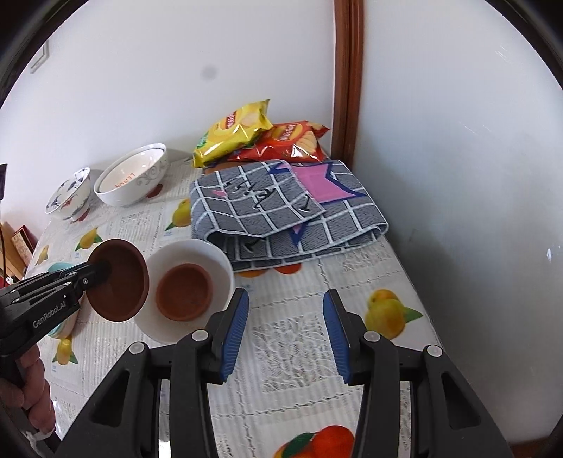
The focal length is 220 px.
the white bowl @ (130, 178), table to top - 7 centimeters
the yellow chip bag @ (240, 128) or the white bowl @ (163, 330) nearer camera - the white bowl
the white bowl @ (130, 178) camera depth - 43 centimeters
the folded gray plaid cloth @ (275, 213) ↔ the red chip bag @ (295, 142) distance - 16 centimeters
